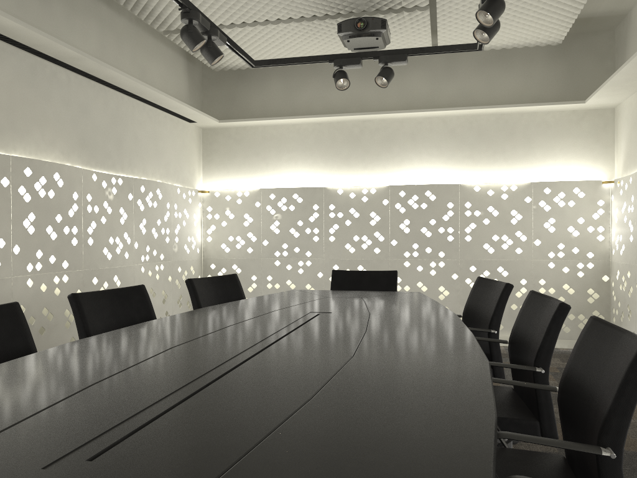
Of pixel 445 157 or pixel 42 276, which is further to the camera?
pixel 445 157

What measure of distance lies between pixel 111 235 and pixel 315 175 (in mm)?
2030

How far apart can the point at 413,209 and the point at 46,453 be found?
4.23 m

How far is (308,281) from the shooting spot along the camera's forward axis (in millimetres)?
5051

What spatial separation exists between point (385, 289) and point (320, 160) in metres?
2.10

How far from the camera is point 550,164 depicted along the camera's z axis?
185 inches

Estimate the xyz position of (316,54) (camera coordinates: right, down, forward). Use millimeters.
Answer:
(-18, -1550, 4635)

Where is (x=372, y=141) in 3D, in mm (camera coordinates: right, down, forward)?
(492, -891, 5046)

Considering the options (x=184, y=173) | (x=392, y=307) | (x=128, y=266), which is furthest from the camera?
(x=184, y=173)

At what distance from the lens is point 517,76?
187 inches

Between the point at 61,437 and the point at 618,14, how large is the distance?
4816 millimetres

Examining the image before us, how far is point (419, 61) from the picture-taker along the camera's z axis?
16.2 ft

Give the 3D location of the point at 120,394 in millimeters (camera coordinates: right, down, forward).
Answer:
(-401, 316, 1117)

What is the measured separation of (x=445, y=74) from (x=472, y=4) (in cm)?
126

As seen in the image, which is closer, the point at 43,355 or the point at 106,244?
the point at 43,355

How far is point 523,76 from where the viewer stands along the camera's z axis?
475 cm

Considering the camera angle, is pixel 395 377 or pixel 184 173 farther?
pixel 184 173

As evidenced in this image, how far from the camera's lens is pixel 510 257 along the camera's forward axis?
4635mm

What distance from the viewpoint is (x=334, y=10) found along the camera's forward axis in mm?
3734

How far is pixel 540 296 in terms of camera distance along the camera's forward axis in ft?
6.79

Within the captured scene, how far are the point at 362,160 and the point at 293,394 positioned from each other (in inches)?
162

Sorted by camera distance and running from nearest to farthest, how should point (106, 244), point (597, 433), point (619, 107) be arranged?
point (597, 433) → point (106, 244) → point (619, 107)

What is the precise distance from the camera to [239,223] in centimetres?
519
